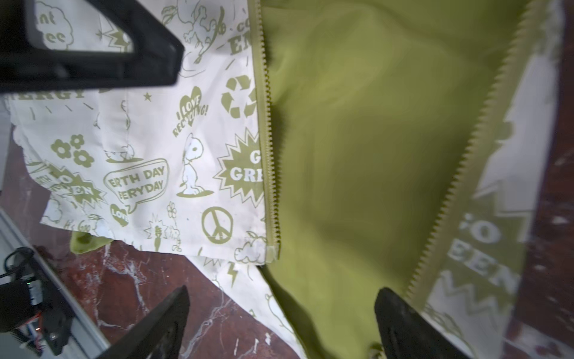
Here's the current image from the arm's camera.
<question>Tell me: the spot at pixel (405,321) or the spot at pixel (370,76), which is nearer the camera?</question>
<answer>the spot at pixel (405,321)</answer>
<question>From the camera, how far is the spot at pixel (115,240)?</question>
<answer>261 millimetres</answer>
<question>Give me the range from the camera to the spot at pixel (348,254).</question>
<answer>140 millimetres</answer>
<question>How far away does the spot at pixel (344,144) sit from the point where this was shot?</question>
<answer>141 millimetres</answer>
